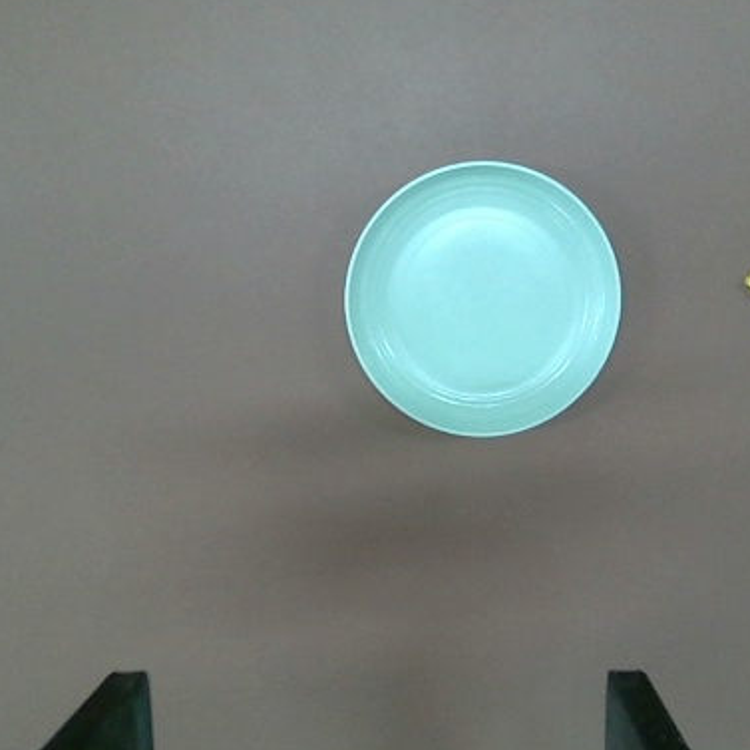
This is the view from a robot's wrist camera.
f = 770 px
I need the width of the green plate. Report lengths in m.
Around 0.198m
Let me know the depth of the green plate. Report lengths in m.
Around 0.570m
